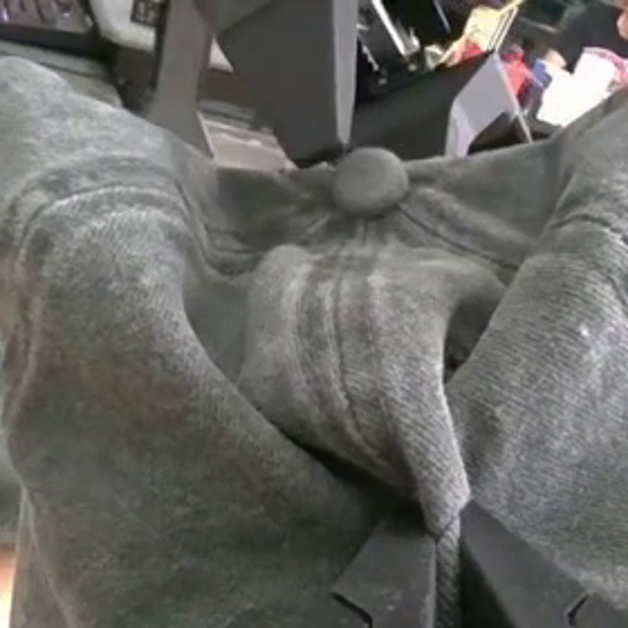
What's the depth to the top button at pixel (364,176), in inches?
5.4 inches
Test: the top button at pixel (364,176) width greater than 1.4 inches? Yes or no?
no
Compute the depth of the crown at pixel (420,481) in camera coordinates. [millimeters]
97 millimeters
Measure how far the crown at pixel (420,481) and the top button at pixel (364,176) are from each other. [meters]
0.067 meters
